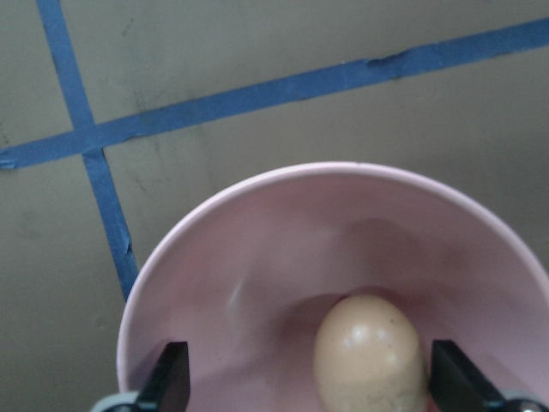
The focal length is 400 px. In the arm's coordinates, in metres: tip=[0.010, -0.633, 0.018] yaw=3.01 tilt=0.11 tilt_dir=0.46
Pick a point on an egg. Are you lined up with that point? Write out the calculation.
Egg: pixel (369, 362)
Spot straight below the gripper: (307, 339)
Error right in the image ≈ 0.022 m
Error up in the image ≈ 0.008 m, after correcting for the viewing angle (in raw pixels, the point is below the landing spot)
Image right, in the arm's axes = (cos(yaw), sin(yaw)) = (cos(3.01), sin(3.01)) = (-0.991, 0.131)
Image up, in the arm's axes = (-sin(yaw), cos(yaw)) = (-0.131, -0.991)
Move = error right × image right + error up × image up = 0.022 × (-0.991, 0.131) + 0.008 × (-0.131, -0.991) = (-0.023, -0.005) m
Goal = tip + move = (0.010, -0.633) + (-0.023, -0.005) = (-0.013, -0.638) m
Distance to move = √((-0.023)² + (-0.005)²) = 0.024 m
Lined up (within 0.02 m)? 0.024 ≥ 0.02, so no
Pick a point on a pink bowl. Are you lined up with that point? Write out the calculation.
Pink bowl: pixel (243, 281)
Spot straight below the gripper: (307, 339)
Error right in the image ≈ -0.027 m
Error up in the image ≈ 0.027 m
Image right, in the arm's axes = (cos(yaw), sin(yaw)) = (cos(3.01), sin(3.01)) = (-0.991, 0.131)
Image up, in the arm's axes = (-sin(yaw), cos(yaw)) = (-0.131, -0.991)
Move = error right × image right + error up × image up = -0.027 × (-0.991, 0.131) + 0.027 × (-0.131, -0.991) = (0.023, -0.030) m
Goal = tip + move = (0.010, -0.633) + (0.023, -0.030) = (0.033, -0.663) m
Distance to move = √(0.023² + (-0.030)²) = 0.038 m
Lined up (within 0.02 m)? 0.038 ≥ 0.02, so no
